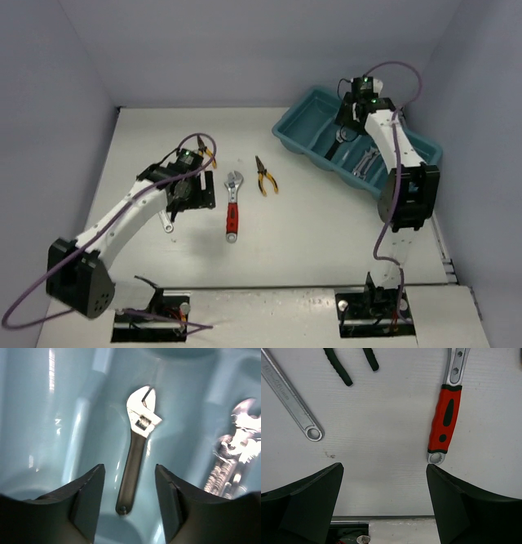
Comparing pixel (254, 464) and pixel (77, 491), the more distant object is pixel (254, 464).
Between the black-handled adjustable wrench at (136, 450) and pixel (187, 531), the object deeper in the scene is the black-handled adjustable wrench at (136, 450).
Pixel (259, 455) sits 201 millimetres from the camera.
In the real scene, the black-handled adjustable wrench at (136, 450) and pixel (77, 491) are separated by 142 millimetres, point to point.
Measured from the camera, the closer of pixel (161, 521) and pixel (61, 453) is pixel (161, 521).
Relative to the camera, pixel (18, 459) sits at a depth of 237 millimetres.
